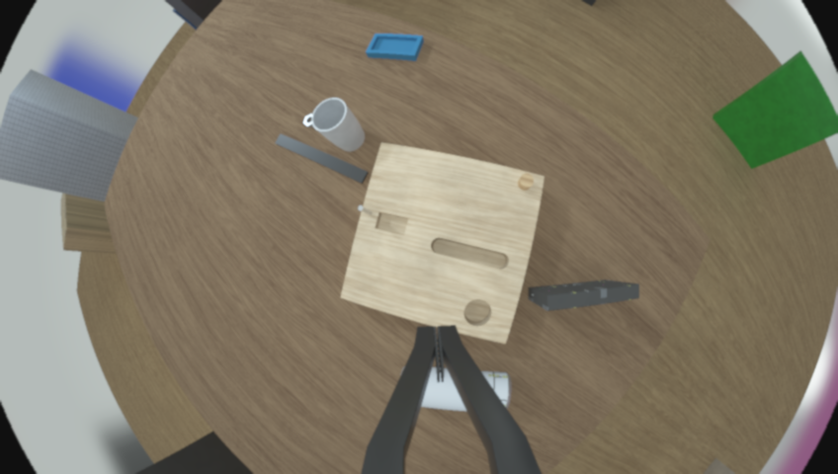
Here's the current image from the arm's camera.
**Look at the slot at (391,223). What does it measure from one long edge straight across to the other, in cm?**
2.1

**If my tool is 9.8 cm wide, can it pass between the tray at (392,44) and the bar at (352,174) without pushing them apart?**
Yes

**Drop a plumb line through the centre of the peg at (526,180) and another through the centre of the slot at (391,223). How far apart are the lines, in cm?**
16.5

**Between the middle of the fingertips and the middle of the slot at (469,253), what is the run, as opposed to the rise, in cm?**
5.6

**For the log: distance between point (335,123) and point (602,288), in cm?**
39.5

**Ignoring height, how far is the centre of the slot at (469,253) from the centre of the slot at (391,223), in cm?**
9.9

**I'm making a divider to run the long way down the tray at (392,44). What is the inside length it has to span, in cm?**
7.2

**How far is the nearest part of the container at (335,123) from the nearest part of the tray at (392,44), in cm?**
13.2

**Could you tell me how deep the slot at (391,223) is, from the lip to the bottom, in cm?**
1.1

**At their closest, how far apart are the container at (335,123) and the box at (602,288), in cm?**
29.7

